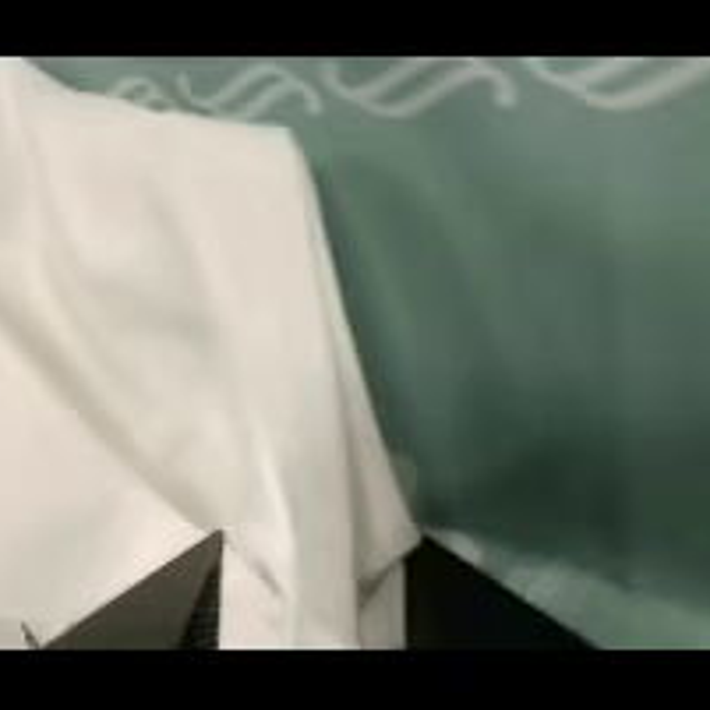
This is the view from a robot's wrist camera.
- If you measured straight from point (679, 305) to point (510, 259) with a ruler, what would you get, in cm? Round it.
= 3
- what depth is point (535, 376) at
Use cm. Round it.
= 13
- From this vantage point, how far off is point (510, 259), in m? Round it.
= 0.13
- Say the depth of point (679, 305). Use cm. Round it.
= 12
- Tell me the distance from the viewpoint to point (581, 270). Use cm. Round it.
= 12
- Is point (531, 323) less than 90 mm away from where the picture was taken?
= No.
